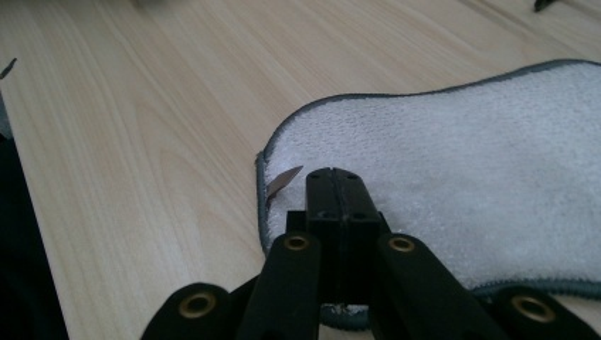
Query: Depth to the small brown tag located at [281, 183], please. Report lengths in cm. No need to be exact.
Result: 14
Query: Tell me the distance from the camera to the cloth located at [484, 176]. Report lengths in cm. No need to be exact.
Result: 13
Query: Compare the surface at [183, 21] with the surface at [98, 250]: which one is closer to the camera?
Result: surface at [98, 250]
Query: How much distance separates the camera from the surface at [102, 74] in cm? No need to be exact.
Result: 19
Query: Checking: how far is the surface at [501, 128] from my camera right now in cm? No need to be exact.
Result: 14
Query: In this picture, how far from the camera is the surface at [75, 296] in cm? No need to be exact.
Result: 13
